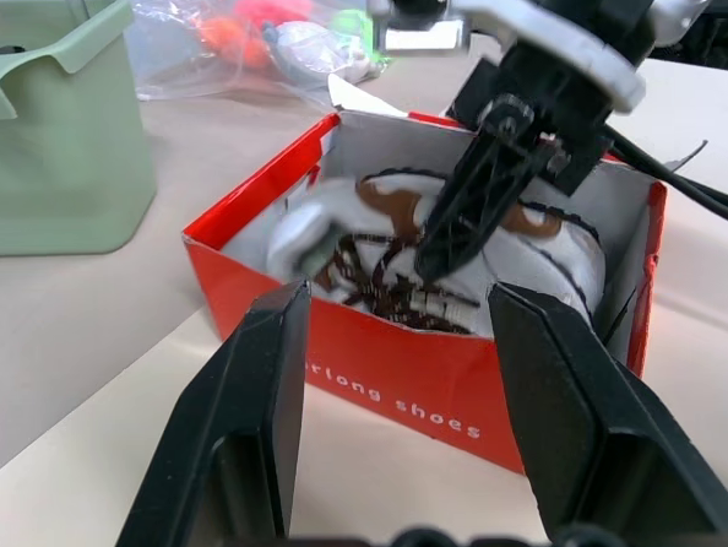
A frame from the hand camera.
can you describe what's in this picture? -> a robot arm is reaching into an open shoebox with white and brown shoes in it, while another gripper's black jaws show in the foreground.
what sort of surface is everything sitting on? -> it's all on a pale, plain tabletop.
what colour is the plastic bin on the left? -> it's a soft light green.
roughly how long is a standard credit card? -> about 8.6 cm
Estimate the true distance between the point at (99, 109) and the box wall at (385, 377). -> It comes to 24.5 centimetres.
